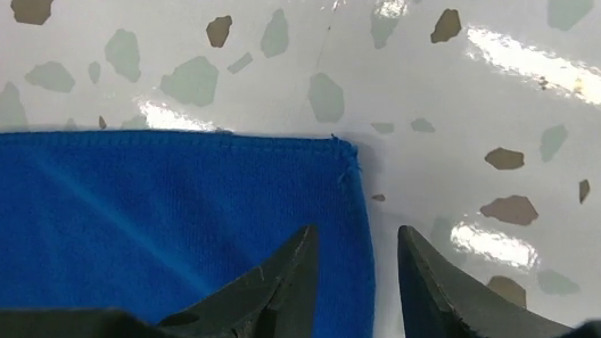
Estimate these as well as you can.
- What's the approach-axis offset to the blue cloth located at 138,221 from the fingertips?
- Approx. 2.5 cm.
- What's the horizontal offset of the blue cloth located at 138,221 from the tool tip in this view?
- 9.2 cm left, approximately.
